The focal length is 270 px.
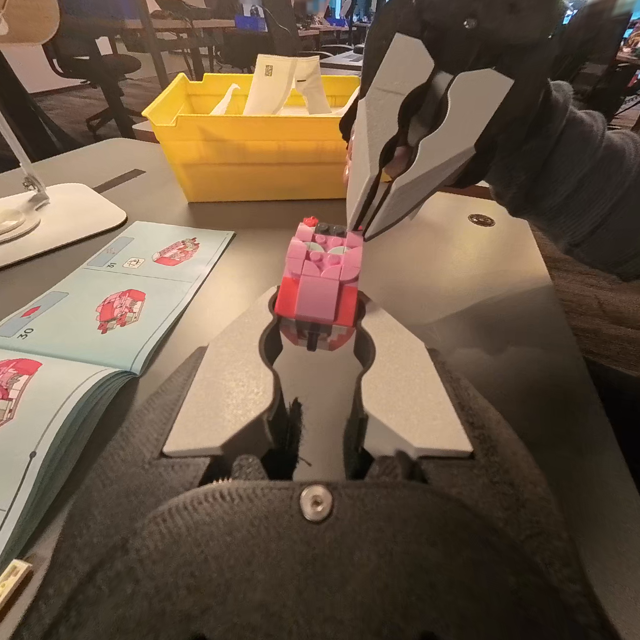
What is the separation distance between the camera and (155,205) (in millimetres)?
359

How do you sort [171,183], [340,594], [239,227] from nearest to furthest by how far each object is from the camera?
[340,594]
[239,227]
[171,183]

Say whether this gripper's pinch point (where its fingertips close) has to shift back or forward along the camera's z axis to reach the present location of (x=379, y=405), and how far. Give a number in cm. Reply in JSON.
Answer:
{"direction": "back", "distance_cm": 7.9}

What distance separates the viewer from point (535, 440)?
175mm

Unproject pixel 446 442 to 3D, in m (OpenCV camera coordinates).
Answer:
(0.031, 0.029, 0.065)

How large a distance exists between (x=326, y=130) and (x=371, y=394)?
0.337 meters

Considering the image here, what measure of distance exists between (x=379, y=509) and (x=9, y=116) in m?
3.159

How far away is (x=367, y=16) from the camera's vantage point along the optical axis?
158.59 inches

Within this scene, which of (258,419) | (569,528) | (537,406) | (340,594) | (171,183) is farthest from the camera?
(171,183)

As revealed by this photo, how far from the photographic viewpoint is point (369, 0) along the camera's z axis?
4004mm

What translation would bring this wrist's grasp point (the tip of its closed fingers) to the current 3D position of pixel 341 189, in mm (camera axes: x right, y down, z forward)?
(30, -168, 226)

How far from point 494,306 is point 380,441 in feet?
0.812

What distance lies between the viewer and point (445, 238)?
0.338 metres

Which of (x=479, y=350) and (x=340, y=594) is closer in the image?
(x=340, y=594)

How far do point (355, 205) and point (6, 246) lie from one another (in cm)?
37.3

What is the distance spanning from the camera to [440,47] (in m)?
0.139

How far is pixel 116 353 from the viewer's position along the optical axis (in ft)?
0.649

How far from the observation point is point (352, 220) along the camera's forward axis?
0.430ft

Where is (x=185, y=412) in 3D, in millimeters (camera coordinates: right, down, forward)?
(-36, 25, 71)

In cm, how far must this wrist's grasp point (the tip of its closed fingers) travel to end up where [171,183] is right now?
39.0

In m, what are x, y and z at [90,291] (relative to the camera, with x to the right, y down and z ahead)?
(-0.208, -0.026, 0.244)

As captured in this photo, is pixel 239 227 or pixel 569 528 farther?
pixel 239 227

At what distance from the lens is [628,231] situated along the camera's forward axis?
205 mm

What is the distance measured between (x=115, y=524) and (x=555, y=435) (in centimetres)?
23.5

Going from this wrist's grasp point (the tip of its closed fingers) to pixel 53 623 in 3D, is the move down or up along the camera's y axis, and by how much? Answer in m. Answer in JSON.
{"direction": "down", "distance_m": 0.060}

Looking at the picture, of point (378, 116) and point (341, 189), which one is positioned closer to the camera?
point (378, 116)

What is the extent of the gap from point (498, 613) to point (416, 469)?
2.6 cm
